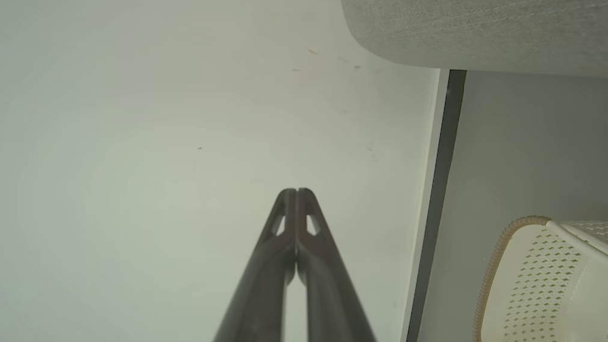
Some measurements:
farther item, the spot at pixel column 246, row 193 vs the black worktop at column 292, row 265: not found
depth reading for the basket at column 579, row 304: 428 mm
